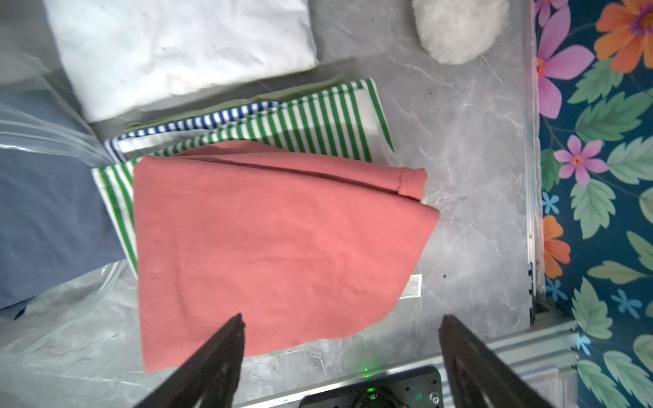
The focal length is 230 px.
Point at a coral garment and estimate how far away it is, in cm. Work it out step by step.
Location: (282, 237)
Edges: (139, 264), (438, 218)
Apparent size = sqrt((438 - 139)^2 + (264 - 218)^2) = 303 px
Actual size: about 24.9 cm
Distance from the camera = focal length * actual size / apparent size = 230 * 24.9 / 303 = 18.9 cm
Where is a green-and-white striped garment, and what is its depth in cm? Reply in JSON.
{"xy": [332, 122], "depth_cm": 20.2}
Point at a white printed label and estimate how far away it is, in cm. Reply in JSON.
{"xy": [416, 292], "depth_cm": 30.8}
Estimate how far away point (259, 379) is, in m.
0.303
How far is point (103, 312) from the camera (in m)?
0.270
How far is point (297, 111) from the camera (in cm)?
19.8
